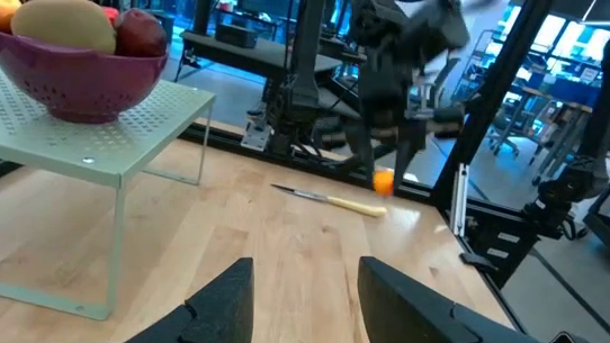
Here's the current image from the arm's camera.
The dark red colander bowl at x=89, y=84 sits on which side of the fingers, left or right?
Left, I think.
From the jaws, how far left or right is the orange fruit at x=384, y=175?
My estimate is 12.6 cm right.
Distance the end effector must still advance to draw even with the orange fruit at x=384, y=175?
33.1 cm.
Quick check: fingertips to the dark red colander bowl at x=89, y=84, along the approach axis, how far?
The dark red colander bowl at x=89, y=84: 20.7 cm.
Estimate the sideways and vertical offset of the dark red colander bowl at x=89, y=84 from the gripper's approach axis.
The gripper should go 15.5 cm left and 4.8 cm up.
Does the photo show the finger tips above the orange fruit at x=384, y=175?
No.
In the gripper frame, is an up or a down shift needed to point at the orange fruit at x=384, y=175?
In the gripper's frame, pointing straight at the orange fruit at x=384, y=175 requires the gripper to move down.
